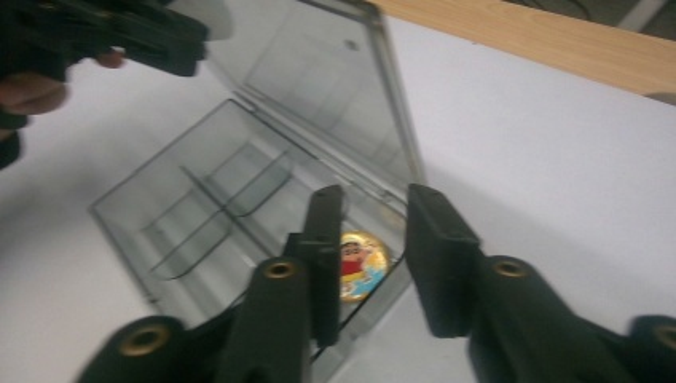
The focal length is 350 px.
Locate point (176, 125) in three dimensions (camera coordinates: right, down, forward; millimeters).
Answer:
(-154, -63, 330)

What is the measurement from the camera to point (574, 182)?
22.0 cm

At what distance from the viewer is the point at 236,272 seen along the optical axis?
0.229 metres

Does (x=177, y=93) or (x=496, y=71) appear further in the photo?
(x=177, y=93)

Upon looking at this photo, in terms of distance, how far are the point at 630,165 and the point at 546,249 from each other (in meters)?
0.084

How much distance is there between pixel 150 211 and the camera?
0.850 ft

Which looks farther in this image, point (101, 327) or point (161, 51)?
point (101, 327)

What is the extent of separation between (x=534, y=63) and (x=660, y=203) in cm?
14.0

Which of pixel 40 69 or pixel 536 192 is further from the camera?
pixel 536 192

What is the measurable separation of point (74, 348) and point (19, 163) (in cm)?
22.9

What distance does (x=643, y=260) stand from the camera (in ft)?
0.616

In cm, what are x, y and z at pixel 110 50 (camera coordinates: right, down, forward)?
(-12.5, -7.8, 18.9)

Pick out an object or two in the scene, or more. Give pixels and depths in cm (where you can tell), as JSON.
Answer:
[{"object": "lid", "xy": [319, 88]}, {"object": "badge", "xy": [367, 259], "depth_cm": 20.7}]

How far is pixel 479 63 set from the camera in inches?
11.59

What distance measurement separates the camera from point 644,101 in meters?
0.242

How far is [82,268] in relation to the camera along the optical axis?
257 mm

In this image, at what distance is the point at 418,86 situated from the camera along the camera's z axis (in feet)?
0.964

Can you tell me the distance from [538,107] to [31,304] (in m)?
0.398
